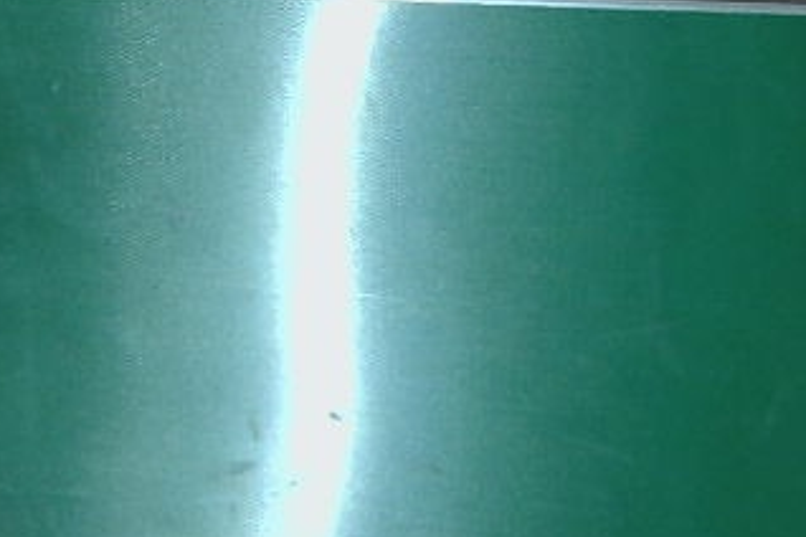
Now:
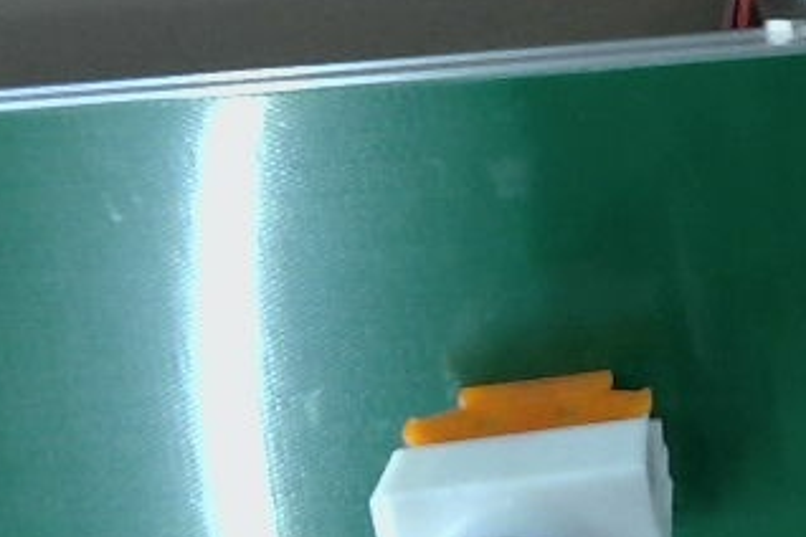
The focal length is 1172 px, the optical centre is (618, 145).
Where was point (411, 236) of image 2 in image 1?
[661, 131]
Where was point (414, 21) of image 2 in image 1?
out of view
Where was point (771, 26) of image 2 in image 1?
out of view
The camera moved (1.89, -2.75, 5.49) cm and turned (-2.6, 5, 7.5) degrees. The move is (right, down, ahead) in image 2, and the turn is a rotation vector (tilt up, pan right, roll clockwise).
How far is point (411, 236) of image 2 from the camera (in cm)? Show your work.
Same point in image 1: (661, 131)
Lens distortion: small
Corrected for the turn = (661, 131) rotated by (2.6, -5, -7.5) degrees = (553, 79)
Shift in y = 79 - 236 = -157 px
Pixels from centre = 79 - 145 = -66 px
Depth = (focal length · move down - pixels from centre · move ahead) / shift = (1172 · (-2.75) - (-66) · 5.49) / (-157) = (-3223 - (-362.34)) / (-157) = -2860.66 / (-157) = 18.2 cm
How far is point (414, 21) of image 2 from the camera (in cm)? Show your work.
Same point in image 1: out of view, so can't triangulate
Depth ≈ 24.2 cm
